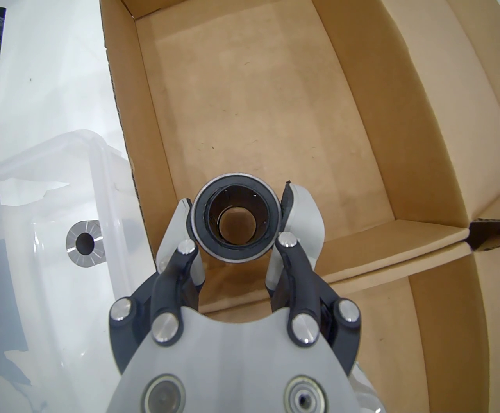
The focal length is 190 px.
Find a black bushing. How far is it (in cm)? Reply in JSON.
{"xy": [201, 227], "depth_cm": 10.5}
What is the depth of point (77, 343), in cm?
19.3
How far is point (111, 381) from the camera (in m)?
0.187
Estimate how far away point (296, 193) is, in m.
0.110
